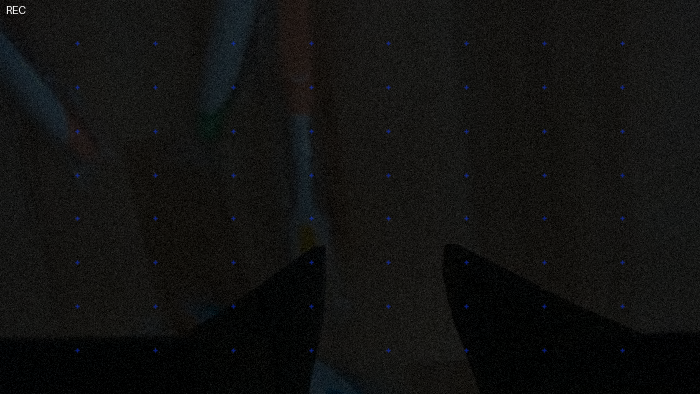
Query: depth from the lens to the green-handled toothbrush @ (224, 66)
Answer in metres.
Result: 0.128 m.
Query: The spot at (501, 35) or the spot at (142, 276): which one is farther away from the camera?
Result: The spot at (142, 276).
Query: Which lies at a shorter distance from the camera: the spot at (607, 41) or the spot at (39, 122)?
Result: The spot at (607, 41).
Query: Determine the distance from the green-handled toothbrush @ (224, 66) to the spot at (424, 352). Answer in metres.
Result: 0.131 m.
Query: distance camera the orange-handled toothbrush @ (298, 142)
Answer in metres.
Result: 0.132 m.
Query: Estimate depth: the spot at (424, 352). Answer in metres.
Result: 0.137 m.
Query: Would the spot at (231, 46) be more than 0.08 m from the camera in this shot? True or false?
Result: True.
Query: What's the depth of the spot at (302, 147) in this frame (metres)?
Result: 0.133 m.
